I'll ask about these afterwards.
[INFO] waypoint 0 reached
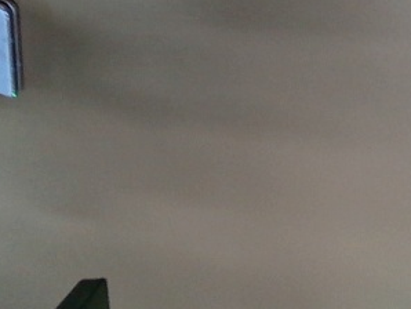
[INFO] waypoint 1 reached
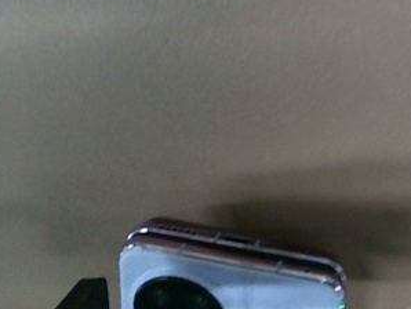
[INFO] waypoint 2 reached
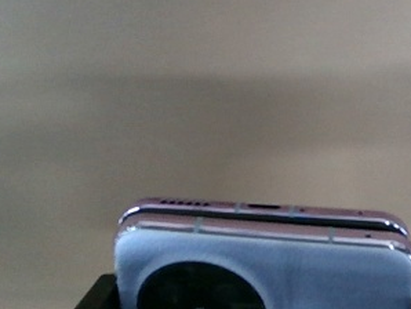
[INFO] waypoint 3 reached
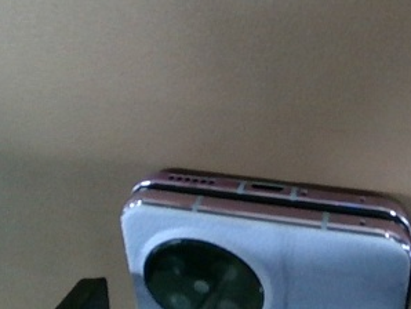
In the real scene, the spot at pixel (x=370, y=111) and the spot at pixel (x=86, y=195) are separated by nine centimetres, point to point.
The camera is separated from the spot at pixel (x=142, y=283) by fifteen centimetres.
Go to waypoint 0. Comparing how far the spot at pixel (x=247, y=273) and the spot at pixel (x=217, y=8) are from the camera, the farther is the spot at pixel (x=247, y=273).
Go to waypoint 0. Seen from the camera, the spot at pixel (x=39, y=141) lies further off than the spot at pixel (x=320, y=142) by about twelve centimetres.
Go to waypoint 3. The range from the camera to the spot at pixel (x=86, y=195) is sixteen centimetres.
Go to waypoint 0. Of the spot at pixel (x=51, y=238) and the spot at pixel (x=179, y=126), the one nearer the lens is the spot at pixel (x=179, y=126).
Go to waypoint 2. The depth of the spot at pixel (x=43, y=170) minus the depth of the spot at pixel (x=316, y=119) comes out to five centimetres.
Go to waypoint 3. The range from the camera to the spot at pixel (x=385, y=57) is eleven centimetres.
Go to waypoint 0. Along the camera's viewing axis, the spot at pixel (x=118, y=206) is fifty-four centimetres out.
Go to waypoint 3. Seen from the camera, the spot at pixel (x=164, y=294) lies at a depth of fifteen centimetres.
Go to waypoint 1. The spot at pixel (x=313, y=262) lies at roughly seventeen centimetres from the camera.
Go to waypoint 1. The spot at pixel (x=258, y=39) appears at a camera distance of fifteen centimetres.
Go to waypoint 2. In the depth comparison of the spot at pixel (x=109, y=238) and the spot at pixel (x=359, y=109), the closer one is the spot at pixel (x=359, y=109).
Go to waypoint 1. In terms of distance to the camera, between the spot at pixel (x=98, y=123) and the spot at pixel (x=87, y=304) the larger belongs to the spot at pixel (x=98, y=123).
